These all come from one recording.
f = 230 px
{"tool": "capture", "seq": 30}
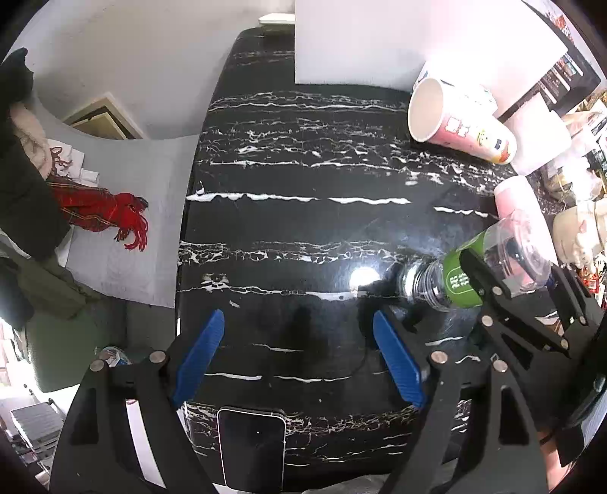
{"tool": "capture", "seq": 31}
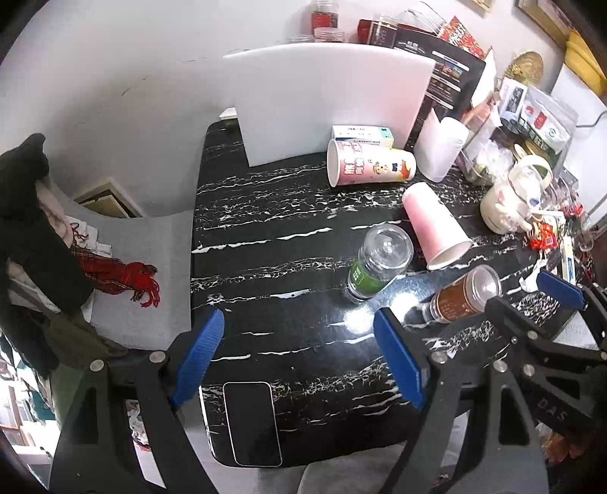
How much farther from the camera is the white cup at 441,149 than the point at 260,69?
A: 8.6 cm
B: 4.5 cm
A
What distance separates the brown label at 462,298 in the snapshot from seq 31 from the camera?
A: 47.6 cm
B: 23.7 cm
B
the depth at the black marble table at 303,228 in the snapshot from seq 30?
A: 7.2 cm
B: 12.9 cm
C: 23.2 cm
C
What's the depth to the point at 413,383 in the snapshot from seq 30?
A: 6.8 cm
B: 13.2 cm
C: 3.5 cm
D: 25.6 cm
A
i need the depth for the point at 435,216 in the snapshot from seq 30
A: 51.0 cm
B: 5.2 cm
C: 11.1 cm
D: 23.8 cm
D
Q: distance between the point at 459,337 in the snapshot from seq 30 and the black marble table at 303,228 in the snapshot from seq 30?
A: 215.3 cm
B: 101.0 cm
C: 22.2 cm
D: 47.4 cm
C
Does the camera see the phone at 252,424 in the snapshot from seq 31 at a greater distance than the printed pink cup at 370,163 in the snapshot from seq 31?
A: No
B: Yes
A
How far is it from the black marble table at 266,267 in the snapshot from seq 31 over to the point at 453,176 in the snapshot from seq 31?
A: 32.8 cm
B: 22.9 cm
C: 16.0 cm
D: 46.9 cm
D
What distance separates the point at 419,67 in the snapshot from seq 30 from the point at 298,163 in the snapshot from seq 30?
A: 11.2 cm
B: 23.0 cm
B
